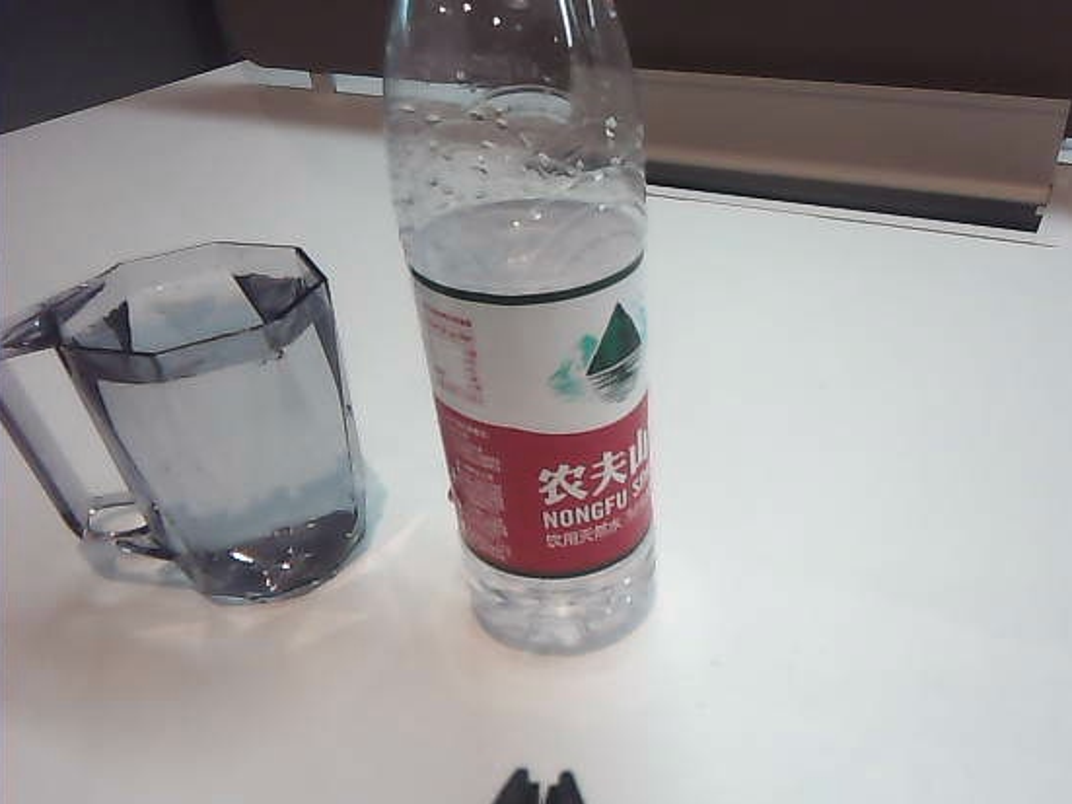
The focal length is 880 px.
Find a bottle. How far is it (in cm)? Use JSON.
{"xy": [510, 106], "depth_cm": 18.3}
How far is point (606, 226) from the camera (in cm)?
20.3
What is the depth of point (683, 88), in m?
0.673
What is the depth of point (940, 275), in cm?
49.5
